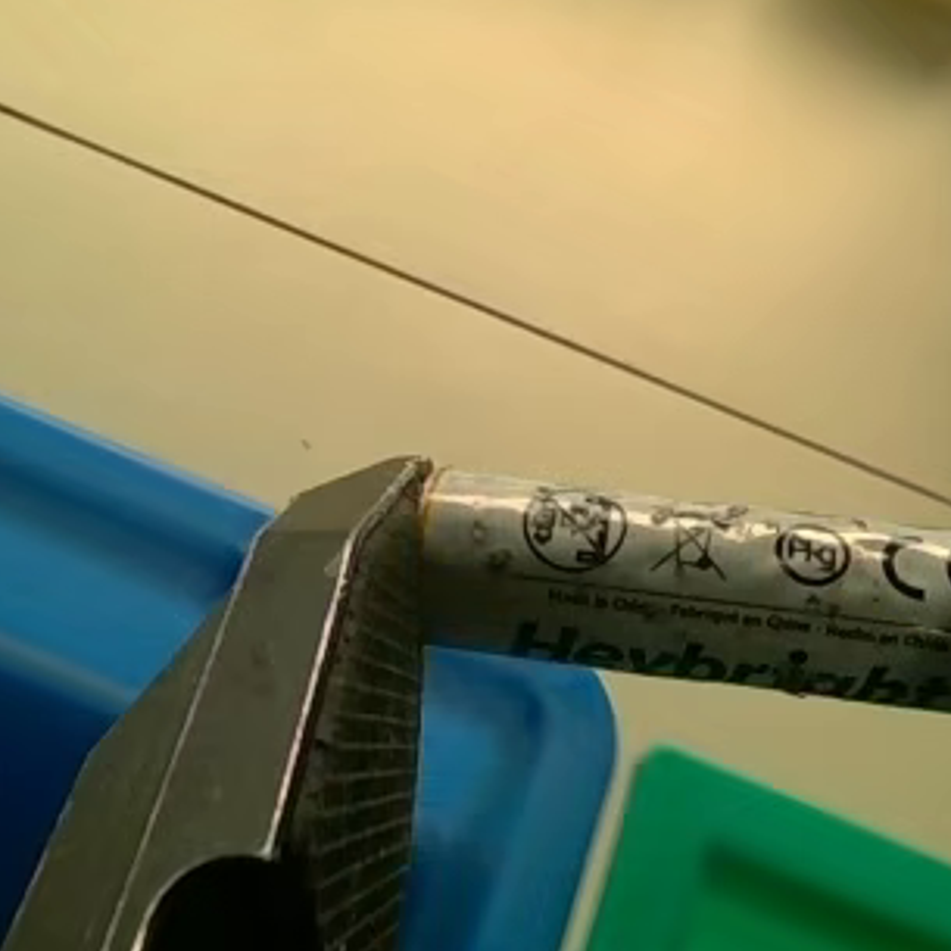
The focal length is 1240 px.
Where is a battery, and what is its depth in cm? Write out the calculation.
Position in the image: (728, 590)
Edges: (722, 680), (742, 507)
Size in the image = sqrt((742 - 722)**2 + (680 - 507)**2) = 174 px
True size ~ 1.3 cm
Distance from the camera = focal length * true size / size in the image = 1240 * 1.3 / 174 = 9.3 cm
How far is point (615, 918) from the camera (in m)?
0.149
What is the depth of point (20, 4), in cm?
31.3
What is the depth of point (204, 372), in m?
0.260
